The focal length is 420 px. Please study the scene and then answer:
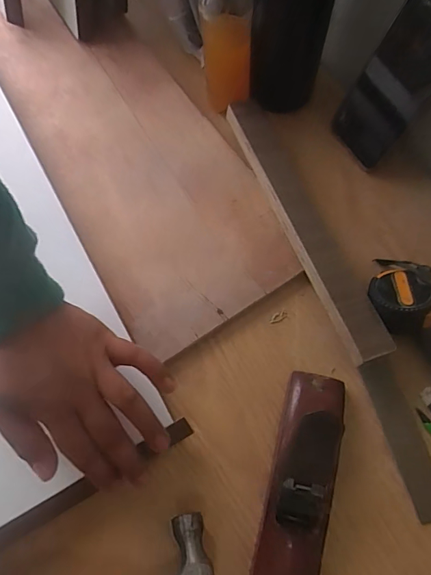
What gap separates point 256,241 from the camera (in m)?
0.43

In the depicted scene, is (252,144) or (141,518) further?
(252,144)

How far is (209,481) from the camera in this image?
0.36 m

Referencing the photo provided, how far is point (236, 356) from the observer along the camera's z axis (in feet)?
1.30

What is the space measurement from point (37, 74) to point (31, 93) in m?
0.03

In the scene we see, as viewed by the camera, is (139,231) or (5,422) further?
(139,231)

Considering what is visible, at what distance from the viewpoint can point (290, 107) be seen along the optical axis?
19.55 inches

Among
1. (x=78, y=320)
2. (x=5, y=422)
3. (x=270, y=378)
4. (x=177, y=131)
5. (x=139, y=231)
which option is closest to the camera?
(x=5, y=422)

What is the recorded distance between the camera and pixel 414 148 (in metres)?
0.44

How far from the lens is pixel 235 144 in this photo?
461 millimetres

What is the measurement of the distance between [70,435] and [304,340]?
0.22 metres

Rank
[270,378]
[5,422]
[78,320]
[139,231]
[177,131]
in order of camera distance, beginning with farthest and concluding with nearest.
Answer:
[177,131], [139,231], [270,378], [78,320], [5,422]

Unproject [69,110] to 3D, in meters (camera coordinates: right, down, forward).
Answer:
(-0.172, -0.208, 0.494)

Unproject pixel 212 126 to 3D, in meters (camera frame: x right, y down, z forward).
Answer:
(-0.003, -0.181, 0.474)

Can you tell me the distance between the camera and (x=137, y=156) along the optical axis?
0.47 m

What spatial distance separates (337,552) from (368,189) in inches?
13.59

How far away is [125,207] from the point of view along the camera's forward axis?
441 mm

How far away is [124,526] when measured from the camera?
1.150ft

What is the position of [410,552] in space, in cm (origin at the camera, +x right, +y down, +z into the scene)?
(15.6, 21.3, 33.7)

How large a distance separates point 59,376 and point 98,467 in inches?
2.72

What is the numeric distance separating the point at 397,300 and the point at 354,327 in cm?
4.6

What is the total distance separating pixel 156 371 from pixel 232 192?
0.721 ft
